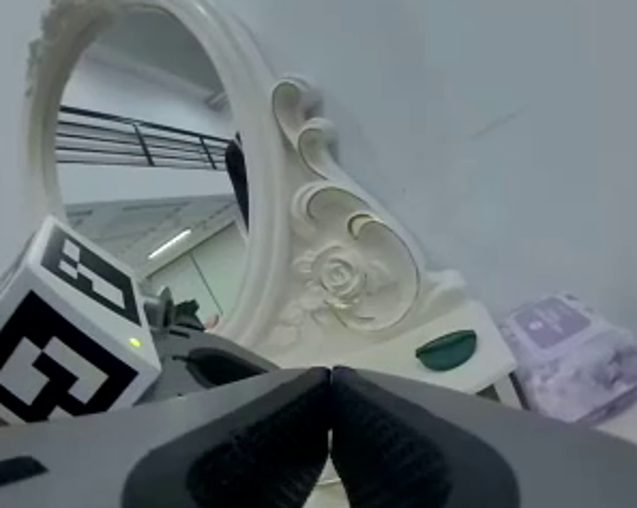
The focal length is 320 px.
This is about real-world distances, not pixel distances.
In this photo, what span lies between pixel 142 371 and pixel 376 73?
14.96 inches

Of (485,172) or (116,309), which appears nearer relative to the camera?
(116,309)

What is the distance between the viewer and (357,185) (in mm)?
361

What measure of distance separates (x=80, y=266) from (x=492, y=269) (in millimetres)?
393

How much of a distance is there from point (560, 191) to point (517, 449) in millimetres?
379

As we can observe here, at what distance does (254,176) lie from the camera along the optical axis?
0.37m

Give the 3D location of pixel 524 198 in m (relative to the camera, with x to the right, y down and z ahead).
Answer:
(0.243, -0.061, 0.339)

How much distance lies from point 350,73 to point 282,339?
1.150 ft

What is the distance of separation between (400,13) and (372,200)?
239 mm

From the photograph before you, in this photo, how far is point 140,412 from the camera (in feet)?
0.23

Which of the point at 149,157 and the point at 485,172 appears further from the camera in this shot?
the point at 149,157

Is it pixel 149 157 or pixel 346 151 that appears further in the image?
pixel 149 157

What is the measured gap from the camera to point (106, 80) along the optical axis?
3.50 m

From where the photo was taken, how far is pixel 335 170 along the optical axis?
0.36 meters

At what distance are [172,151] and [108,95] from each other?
1.19 meters

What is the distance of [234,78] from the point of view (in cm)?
35.2

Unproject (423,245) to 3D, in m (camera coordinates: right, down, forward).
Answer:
(0.127, -0.009, 0.382)

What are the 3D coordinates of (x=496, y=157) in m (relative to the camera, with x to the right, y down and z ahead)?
(0.210, -0.110, 0.338)

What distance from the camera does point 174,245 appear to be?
4778 millimetres

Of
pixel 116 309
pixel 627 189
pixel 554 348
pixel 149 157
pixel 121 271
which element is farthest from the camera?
pixel 149 157

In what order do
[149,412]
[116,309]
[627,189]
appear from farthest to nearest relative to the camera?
[627,189] → [116,309] → [149,412]

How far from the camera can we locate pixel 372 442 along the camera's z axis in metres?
0.09

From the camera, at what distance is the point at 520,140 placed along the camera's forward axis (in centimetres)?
32.7
